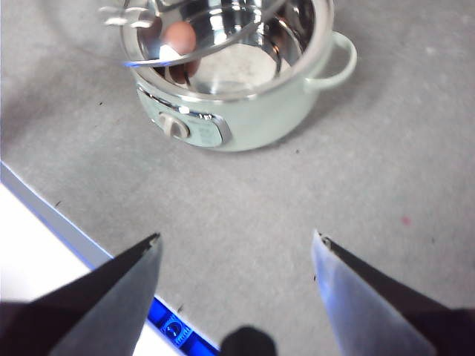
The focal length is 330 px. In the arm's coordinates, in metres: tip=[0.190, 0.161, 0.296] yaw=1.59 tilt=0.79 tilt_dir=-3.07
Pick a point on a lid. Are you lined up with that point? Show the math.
Lid: at (162, 33)
Spot straight below the gripper: (253, 295)
Error right in the picture ≈ -0.111 m
Error up in the picture ≈ 0.303 m
Picture right, in the arm's axes = (cos(yaw), sin(yaw)) = (cos(1.59), sin(1.59)) = (-0.019, 1.000)
Picture up, in the arm's axes = (-sin(yaw), cos(yaw)) = (-1.000, -0.019)
Move = error right * picture right + error up * picture up = -0.111 * (-0.019, 1.000) + 0.303 * (-1.000, -0.019) = (-0.301, -0.117) m
Target = tip + move = (0.190, 0.161) + (-0.301, -0.117) = (-0.111, 0.044) m
Length of the move = sqrt((-0.301)^2 + (-0.117)^2) = 0.323 m
Lined up (within 0.02 m)? 0.323 >= 0.02, so no
